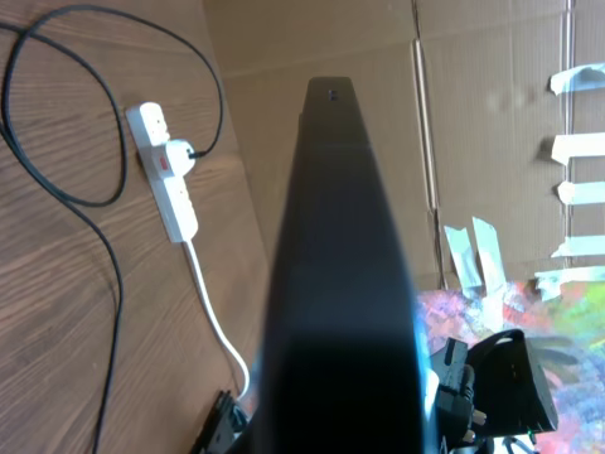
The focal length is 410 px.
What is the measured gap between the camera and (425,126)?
0.916 m

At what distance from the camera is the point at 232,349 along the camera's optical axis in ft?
2.574

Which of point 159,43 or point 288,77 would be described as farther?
point 288,77

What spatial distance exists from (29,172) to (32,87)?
92 mm

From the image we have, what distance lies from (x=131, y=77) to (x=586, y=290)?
1106 millimetres

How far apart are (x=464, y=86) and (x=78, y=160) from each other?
29.99 inches

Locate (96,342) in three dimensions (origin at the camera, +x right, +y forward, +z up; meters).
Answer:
(-0.229, 0.473, -0.129)

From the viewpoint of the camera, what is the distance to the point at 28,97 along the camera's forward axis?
43.1cm

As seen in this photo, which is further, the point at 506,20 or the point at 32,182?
the point at 506,20

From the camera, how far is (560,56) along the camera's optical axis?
0.822 metres

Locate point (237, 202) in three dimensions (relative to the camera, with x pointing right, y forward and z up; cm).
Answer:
(-14.5, 94.5, 5.6)

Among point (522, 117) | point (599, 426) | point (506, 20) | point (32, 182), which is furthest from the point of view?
point (599, 426)

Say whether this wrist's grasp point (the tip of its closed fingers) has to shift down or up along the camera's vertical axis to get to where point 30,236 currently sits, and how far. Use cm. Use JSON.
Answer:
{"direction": "up", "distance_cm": 2.5}

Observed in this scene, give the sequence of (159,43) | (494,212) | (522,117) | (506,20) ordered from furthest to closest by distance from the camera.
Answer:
(494,212)
(522,117)
(506,20)
(159,43)

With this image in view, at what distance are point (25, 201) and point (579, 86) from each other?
1.000m

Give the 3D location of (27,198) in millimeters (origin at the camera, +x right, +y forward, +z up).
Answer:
(-265, 414, 27)

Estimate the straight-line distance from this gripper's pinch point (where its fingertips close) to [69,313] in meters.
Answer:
0.430

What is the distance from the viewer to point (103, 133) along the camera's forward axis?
533 millimetres

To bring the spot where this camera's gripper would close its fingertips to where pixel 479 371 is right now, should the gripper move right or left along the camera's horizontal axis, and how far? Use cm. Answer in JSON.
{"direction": "right", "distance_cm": 10.5}

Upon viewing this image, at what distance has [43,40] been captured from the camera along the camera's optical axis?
46.1 centimetres

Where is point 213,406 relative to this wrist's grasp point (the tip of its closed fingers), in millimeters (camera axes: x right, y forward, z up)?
(-156, 610, -271)

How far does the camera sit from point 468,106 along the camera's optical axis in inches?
34.90

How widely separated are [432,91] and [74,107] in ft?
2.299

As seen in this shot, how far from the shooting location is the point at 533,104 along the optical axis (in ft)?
2.825

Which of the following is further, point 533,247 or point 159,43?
point 533,247

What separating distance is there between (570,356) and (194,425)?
98.0cm

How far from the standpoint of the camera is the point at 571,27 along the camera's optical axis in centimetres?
80.1
